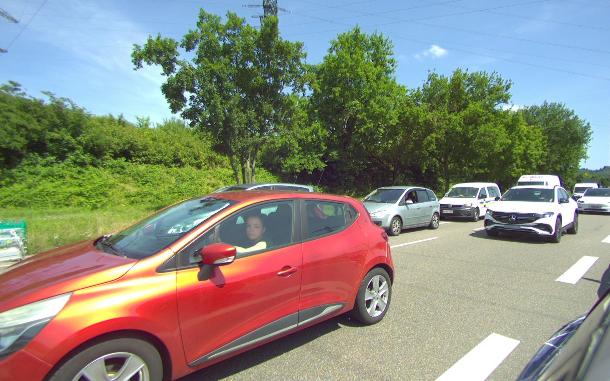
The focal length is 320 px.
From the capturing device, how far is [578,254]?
7.12 meters

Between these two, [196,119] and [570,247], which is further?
[196,119]

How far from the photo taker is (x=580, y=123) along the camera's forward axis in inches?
1777

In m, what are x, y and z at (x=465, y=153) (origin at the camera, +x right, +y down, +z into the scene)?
(13.09, -2.59, 25.06)

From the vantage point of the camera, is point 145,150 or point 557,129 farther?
point 557,129

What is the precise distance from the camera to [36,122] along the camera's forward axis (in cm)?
1512

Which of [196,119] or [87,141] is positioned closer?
[196,119]

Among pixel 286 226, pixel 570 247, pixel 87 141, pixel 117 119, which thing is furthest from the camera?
pixel 117 119

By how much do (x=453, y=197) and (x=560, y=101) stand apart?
4346 cm

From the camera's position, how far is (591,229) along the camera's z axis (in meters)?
11.5

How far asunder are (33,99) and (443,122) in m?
24.2

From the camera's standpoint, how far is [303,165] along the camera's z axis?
2452 centimetres

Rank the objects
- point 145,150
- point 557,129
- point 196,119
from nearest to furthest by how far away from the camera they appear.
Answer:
point 196,119 → point 145,150 → point 557,129

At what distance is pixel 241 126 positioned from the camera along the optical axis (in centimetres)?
1228

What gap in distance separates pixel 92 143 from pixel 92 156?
67 centimetres

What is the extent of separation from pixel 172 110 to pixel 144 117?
14874 mm

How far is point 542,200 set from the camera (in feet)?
30.9

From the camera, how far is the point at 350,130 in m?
28.8

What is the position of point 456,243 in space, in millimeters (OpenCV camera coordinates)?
(4125, 1465, 8386)

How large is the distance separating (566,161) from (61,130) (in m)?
70.4

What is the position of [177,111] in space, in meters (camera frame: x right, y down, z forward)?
(-4.50, -2.65, 11.47)

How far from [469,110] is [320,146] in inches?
432

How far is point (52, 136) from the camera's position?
16013mm
